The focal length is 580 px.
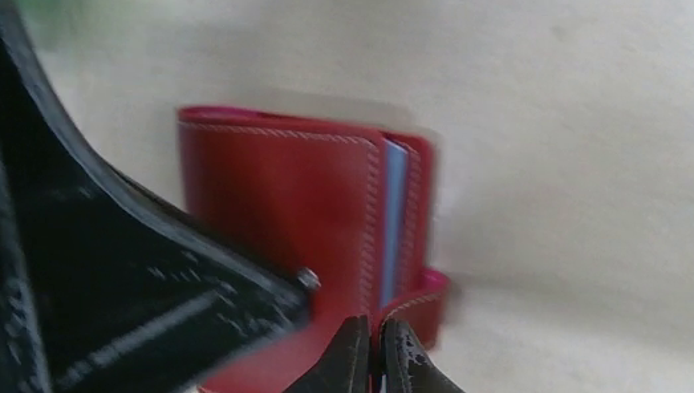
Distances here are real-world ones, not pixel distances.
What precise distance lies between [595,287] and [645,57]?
6.2cm

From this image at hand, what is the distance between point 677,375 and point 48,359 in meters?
0.159

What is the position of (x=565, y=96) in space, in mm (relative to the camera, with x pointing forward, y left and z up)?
(147, -57, 26)

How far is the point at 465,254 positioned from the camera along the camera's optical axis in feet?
0.558

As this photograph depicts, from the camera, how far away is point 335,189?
0.173 meters

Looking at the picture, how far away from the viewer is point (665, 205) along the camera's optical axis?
0.469 ft

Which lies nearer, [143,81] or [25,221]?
[25,221]

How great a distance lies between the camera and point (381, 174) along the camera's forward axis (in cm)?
16.7

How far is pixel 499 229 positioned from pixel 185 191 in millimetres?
101

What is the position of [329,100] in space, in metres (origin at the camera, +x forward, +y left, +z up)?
(0.176, 0.005, 0.028)

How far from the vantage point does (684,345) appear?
0.150 metres

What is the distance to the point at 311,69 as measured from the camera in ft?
0.575

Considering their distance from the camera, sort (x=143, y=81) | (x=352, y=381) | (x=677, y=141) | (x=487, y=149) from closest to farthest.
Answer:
1. (x=352, y=381)
2. (x=677, y=141)
3. (x=487, y=149)
4. (x=143, y=81)

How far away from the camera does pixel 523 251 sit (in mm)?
162

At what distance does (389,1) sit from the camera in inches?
6.30

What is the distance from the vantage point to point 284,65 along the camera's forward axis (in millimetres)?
179

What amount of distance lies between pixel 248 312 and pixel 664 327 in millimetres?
115

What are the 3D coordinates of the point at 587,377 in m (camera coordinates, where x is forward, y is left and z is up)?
(0.164, -0.072, -0.054)

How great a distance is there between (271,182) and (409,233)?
45 millimetres

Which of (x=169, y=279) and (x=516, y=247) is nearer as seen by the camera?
(x=169, y=279)

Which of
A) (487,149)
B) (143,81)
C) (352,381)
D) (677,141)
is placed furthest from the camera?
(143,81)

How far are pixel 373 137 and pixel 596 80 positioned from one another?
61 mm

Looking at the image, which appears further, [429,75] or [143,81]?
[143,81]
